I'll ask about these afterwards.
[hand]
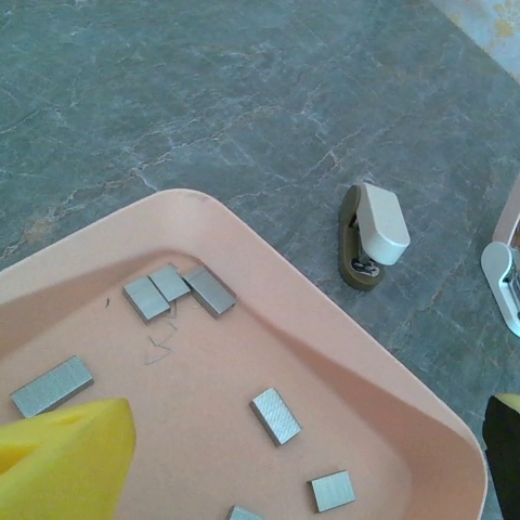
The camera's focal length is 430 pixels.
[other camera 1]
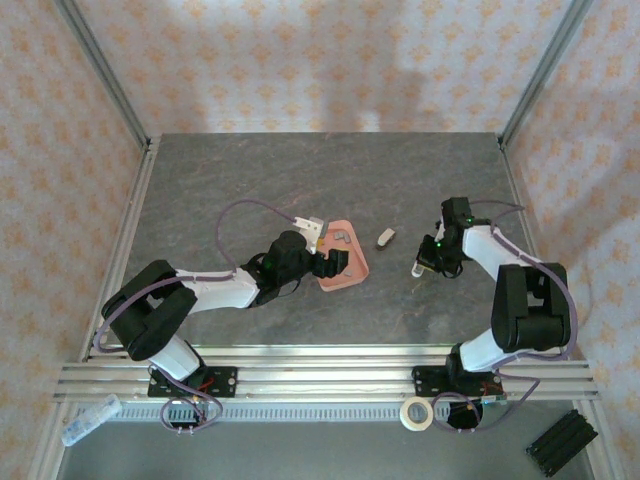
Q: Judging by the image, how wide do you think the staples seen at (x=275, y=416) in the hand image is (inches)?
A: 0.5 inches
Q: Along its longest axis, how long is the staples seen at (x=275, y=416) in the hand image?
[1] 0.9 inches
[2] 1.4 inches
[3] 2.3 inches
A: 1
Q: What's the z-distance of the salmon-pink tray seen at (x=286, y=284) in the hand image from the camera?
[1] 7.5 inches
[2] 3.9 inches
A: 1
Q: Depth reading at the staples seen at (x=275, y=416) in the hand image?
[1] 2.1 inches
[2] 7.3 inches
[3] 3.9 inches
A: 2
